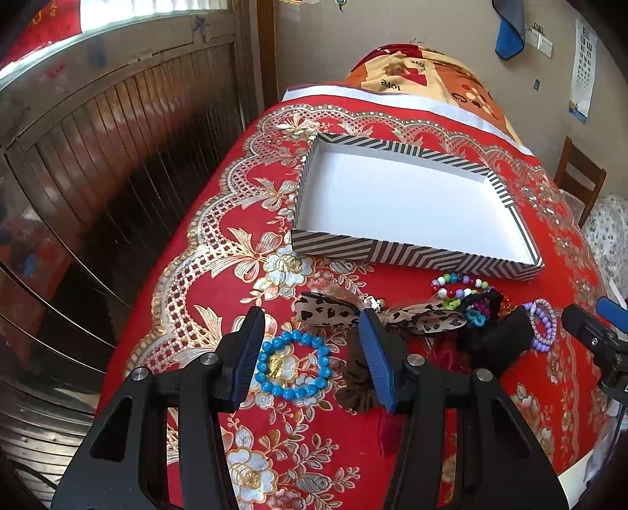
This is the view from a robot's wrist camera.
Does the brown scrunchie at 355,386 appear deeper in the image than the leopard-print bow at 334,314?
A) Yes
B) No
B) No
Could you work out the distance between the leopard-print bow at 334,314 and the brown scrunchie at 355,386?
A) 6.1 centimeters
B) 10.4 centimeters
A) 6.1 centimeters
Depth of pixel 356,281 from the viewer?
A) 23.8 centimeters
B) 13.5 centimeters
A) 23.8 centimeters
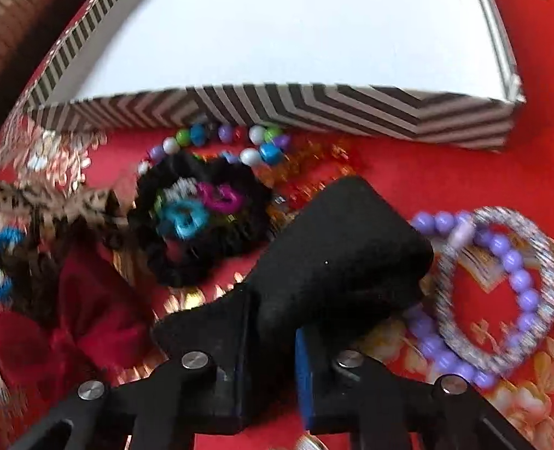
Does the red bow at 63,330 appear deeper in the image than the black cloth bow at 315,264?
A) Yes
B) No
A) Yes
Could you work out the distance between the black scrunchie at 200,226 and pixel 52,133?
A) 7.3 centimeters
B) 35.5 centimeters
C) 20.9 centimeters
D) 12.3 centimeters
C) 20.9 centimeters
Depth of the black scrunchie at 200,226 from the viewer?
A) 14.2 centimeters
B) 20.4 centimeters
A) 14.2 centimeters
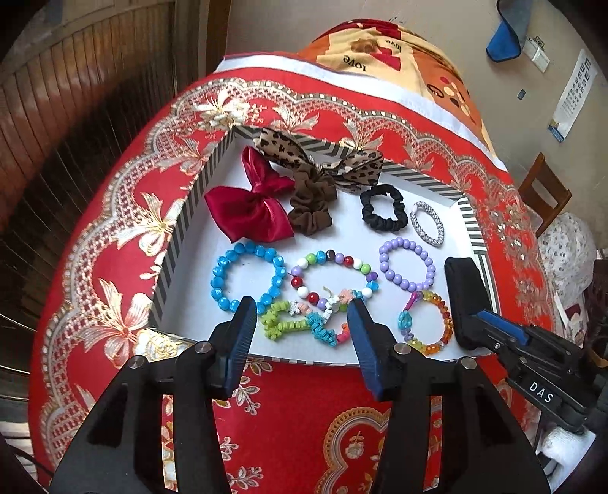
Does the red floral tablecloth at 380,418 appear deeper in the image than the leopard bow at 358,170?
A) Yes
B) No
B) No
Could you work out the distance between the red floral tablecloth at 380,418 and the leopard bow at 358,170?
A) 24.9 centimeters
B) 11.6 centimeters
A) 24.9 centimeters
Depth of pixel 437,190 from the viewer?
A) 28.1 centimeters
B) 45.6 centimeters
A) 28.1 centimeters
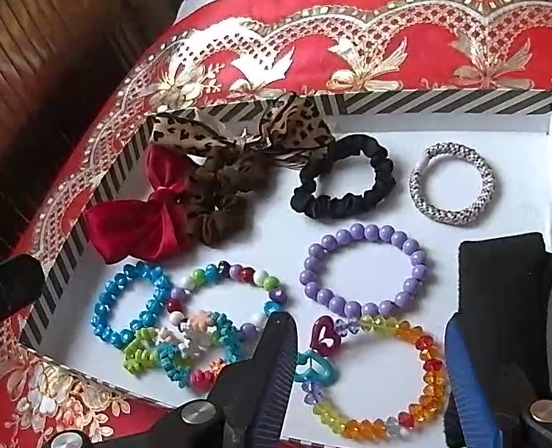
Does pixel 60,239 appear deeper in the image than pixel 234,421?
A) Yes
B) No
A) Yes
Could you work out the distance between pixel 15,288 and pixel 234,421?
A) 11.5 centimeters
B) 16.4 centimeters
A) 11.5 centimeters
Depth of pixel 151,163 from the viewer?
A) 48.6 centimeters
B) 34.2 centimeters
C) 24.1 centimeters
B) 34.2 centimeters
